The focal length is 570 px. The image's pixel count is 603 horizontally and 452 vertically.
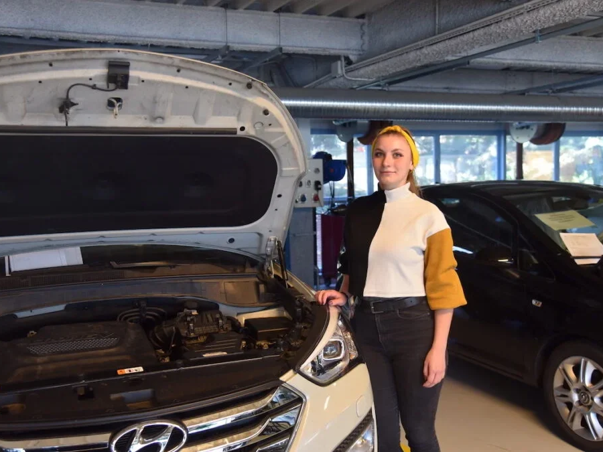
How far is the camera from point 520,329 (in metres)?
3.31

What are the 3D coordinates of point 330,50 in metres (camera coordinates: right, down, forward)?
(0.26, -1.57, 5.10)

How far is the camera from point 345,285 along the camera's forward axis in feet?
7.55

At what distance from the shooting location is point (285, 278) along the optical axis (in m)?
2.63

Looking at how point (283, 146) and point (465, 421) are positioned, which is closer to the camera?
point (283, 146)

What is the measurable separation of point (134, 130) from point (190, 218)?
1.86 ft

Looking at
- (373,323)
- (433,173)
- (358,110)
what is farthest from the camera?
(433,173)

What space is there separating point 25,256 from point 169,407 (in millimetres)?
1307

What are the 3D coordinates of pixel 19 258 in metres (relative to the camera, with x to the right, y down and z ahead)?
(-1.27, 0.14, 2.53)

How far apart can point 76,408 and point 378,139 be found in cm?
132

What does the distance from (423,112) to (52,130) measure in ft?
15.6

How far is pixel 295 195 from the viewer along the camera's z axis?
273 cm

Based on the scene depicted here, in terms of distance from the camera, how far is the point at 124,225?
8.50 ft

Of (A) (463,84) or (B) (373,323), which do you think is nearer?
(B) (373,323)

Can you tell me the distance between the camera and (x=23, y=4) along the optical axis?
156 inches

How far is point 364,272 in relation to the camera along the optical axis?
2.09 meters

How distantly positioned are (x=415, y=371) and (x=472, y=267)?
1.83 m

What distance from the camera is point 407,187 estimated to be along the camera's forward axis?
2.08 metres

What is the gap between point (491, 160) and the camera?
13564mm

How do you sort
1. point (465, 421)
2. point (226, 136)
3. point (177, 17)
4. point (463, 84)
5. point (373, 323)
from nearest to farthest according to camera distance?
point (373, 323) → point (226, 136) → point (465, 421) → point (177, 17) → point (463, 84)

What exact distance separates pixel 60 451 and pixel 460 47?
4022 millimetres

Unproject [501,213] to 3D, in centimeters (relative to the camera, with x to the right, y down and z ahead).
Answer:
(125, -8, 361)

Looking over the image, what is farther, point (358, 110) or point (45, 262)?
point (358, 110)
